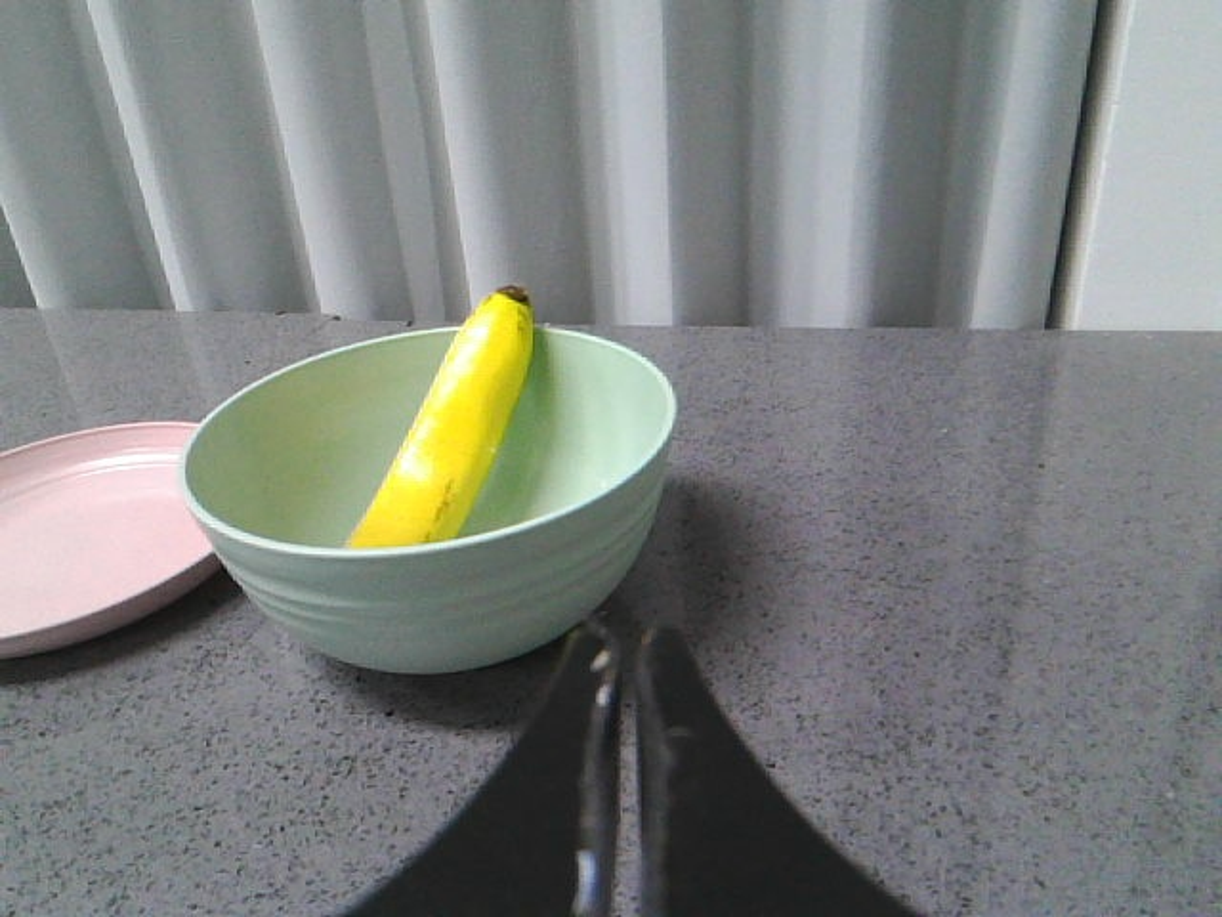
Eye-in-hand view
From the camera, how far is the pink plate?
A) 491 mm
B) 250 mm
A) 491 mm
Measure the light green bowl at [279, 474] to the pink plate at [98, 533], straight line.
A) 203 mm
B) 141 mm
B) 141 mm
